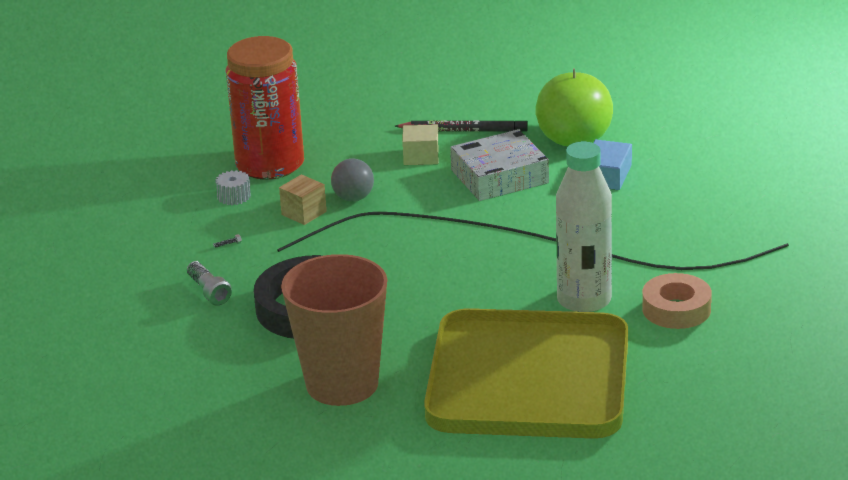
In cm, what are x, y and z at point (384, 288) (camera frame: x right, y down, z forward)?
(-3.3, 4.1, 181.0)

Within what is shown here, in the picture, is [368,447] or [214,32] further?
[214,32]

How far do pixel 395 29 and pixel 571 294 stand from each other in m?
0.609

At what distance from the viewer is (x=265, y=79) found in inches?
83.44

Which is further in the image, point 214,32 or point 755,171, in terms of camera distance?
point 214,32

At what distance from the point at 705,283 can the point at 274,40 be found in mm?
512

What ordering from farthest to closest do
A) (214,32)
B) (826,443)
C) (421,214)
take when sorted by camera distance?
1. (214,32)
2. (421,214)
3. (826,443)

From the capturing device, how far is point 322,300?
1871mm

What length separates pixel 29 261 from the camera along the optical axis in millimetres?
2070

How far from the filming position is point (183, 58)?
242.0cm

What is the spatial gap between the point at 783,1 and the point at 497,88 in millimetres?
383

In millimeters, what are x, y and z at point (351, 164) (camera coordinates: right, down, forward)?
(-71, -74, 2117)

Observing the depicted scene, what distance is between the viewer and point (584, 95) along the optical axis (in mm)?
2168

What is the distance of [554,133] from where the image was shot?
2183 mm

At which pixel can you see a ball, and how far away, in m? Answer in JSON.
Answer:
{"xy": [352, 180], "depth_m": 2.111}

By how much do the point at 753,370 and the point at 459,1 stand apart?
31.25 inches

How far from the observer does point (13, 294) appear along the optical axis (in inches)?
79.61

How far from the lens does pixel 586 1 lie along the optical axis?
249.9 cm
